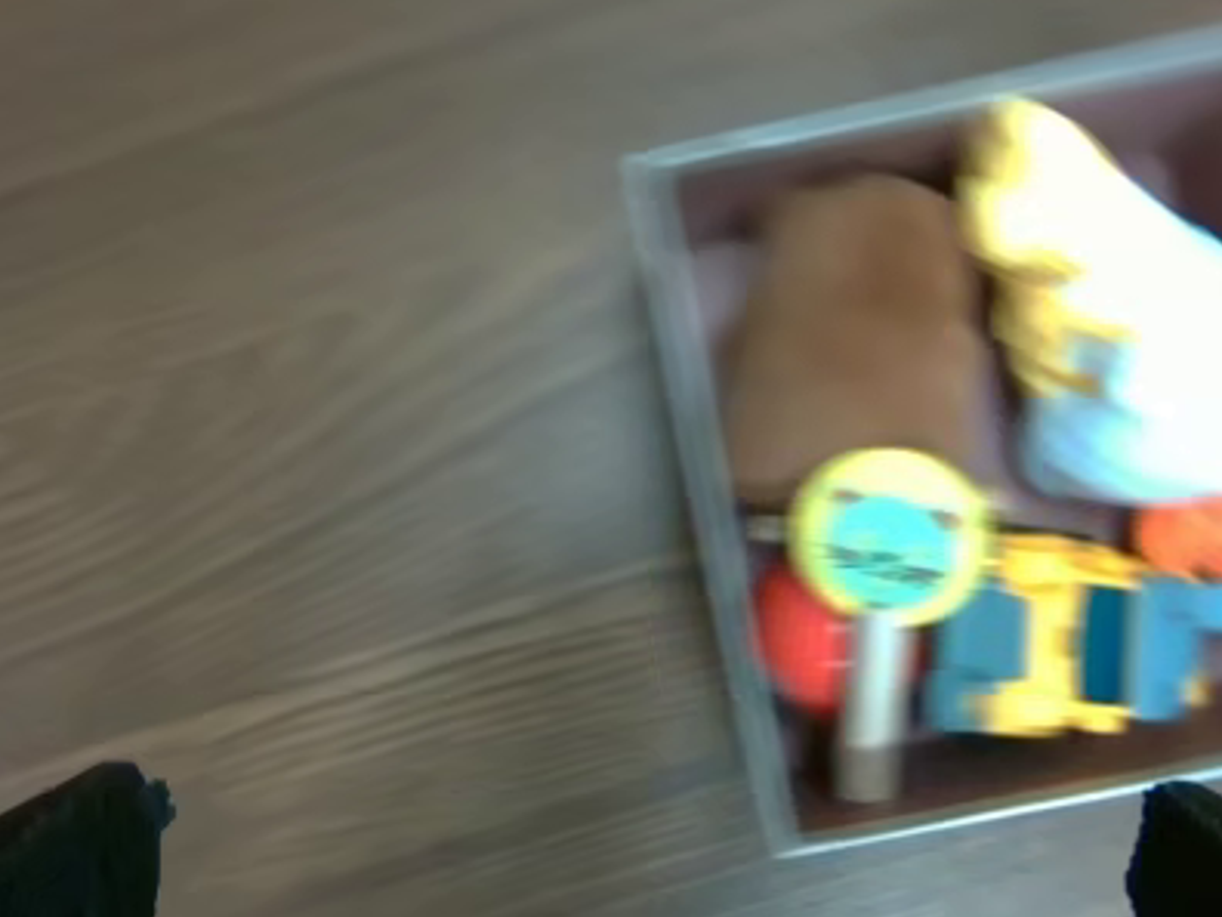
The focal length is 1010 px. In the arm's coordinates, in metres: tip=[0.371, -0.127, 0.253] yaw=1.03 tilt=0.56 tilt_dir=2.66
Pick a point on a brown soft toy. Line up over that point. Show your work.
Brown soft toy: at (850, 353)
Where the gripper would land: (675, 633)
Offset right in the image ≈ 0.048 m
Offset up in the image ≈ 0.081 m
Image right, in the arm's axes = (cos(yaw), sin(yaw)) = (cos(1.03), sin(1.03)) = (0.515, 0.857)
Image up, in the arm's axes = (-sin(yaw), cos(yaw)) = (-0.857, 0.515)
Move = offset right × image right + offset up × image up = 0.048 × (0.515, 0.857) + 0.081 × (-0.857, 0.515) = (-0.045, 0.083) m
Target = tip + move = (0.371, -0.127) + (-0.045, 0.083) = (0.326, -0.044) m
Distance to move = √((-0.045)² + 0.083²) = 0.094 m
Lined up to begin with (within 0.02 m)? 0.094 ≥ 0.02, so no
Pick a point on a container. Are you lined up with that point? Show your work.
Container: at (1214, 106)
Where the gripper would land: (675, 633)
Offset right in the image ≈ 0.163 m
Offset up in the image ≈ 0.164 m
Image right, in the arm's axes = (cos(yaw), sin(yaw)) = (cos(1.03), sin(1.03)) = (0.515, 0.857)
Image up, in the arm's axes = (-sin(yaw), cos(yaw)) = (-0.857, 0.515)
Move = offset right × image right + offset up × image up = 0.163 × (0.515, 0.857) + 0.164 × (-0.857, 0.515) = (-0.057, 0.224) m
Target = tip + move = (0.371, -0.127) + (-0.057, 0.224) = (0.314, 0.097) m
Distance to move = √((-0.057)² + 0.224²) = 0.231 m
Lined up (within 0.02 m)? 0.231 ≥ 0.02, so no
